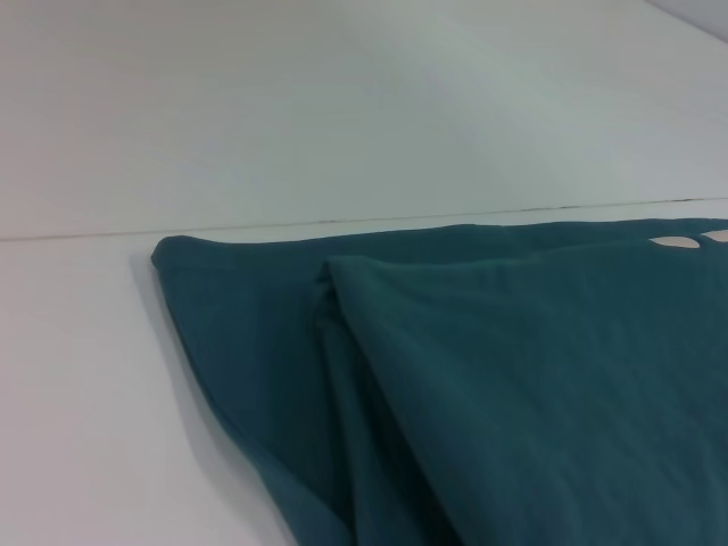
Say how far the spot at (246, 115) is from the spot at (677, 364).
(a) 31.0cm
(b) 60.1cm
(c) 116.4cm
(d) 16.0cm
a
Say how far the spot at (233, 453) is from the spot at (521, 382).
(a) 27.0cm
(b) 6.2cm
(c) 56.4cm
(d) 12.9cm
d
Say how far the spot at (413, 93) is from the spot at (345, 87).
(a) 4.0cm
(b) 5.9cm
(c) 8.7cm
b
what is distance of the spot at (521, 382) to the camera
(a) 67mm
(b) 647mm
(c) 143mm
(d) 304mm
d
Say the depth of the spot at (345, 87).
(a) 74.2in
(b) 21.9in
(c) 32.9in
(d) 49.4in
b
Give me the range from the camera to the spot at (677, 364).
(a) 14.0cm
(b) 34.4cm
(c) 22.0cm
b
